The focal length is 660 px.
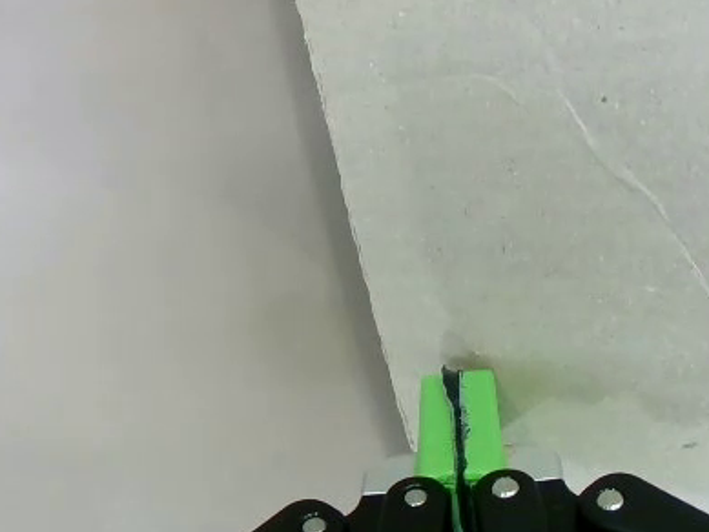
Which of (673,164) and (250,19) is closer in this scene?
(673,164)

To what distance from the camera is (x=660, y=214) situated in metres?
0.131

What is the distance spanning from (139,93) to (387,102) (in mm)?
82

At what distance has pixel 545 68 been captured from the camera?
0.418 ft

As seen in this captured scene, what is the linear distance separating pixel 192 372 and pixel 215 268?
0.130 feet

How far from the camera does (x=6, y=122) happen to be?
187 mm

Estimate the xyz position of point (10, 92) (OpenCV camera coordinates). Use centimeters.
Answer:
(-10.9, -5.2, 18.3)

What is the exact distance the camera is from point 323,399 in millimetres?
215

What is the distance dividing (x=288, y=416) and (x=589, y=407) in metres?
0.105

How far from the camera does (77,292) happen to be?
0.207 m

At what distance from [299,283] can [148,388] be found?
0.227 ft

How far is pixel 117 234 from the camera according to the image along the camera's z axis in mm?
198

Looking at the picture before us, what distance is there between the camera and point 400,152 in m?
0.143

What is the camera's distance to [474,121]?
13.6 cm

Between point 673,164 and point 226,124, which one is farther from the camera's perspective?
point 226,124

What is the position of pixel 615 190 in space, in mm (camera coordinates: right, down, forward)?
(55, -16, 132)

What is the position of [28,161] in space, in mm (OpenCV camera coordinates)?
(-104, -32, 191)

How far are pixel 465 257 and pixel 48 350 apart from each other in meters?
0.155

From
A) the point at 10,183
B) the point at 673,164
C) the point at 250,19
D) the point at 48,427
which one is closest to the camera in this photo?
the point at 673,164

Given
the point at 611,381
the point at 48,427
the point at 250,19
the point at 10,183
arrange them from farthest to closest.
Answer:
the point at 48,427 > the point at 10,183 > the point at 250,19 > the point at 611,381

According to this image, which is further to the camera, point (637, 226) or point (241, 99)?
point (241, 99)

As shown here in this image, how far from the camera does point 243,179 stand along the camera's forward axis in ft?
0.618

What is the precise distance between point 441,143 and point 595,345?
59mm
